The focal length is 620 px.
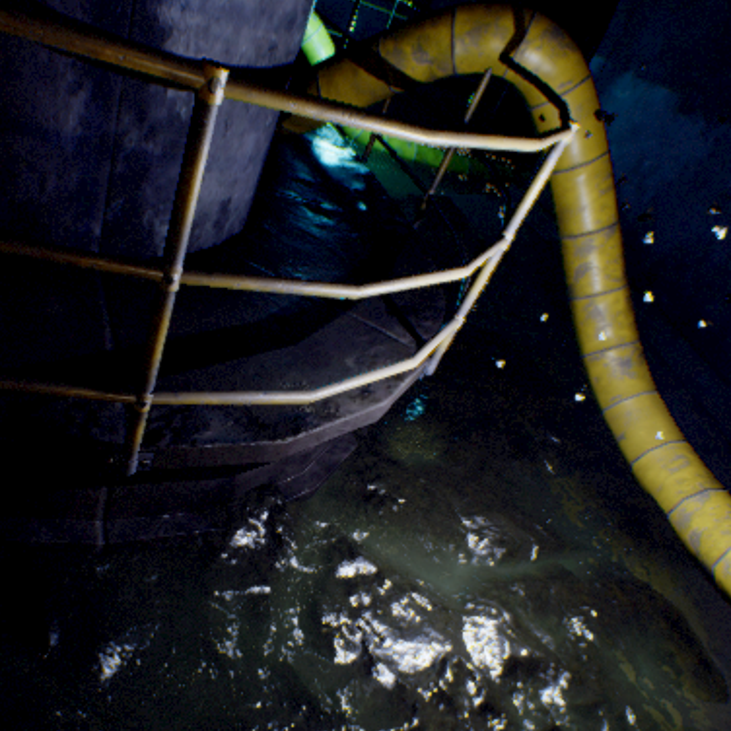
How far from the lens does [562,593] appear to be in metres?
3.49

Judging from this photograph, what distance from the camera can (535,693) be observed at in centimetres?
296

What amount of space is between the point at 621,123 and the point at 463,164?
9.94 ft

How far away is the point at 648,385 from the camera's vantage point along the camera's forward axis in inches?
197

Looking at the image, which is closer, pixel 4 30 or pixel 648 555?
pixel 4 30

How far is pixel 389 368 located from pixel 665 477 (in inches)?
109

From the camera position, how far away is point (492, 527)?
12.2 feet

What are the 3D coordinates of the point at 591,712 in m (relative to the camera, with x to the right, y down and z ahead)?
(1.09, 1.70, 3.01)

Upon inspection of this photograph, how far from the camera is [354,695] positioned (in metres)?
2.56

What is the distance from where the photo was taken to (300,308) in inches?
135

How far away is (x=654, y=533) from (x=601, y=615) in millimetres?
1092

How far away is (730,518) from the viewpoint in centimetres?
417

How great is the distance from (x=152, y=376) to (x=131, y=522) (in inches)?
43.3

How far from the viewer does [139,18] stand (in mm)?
2575

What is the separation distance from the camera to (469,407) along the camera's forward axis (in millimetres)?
4616

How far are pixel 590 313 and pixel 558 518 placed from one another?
1668 mm

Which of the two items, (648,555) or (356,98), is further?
(356,98)

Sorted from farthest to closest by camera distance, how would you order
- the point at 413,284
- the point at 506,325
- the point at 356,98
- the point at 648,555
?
the point at 506,325 > the point at 356,98 > the point at 648,555 > the point at 413,284

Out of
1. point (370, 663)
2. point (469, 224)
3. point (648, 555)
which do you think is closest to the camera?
point (370, 663)

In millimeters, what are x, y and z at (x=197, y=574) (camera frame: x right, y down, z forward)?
(-789, 977, 2722)

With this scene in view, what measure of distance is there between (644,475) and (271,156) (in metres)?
3.75

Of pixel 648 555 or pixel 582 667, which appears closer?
pixel 582 667

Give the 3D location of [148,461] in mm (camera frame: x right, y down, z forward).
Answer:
(-796, 352, 2156)
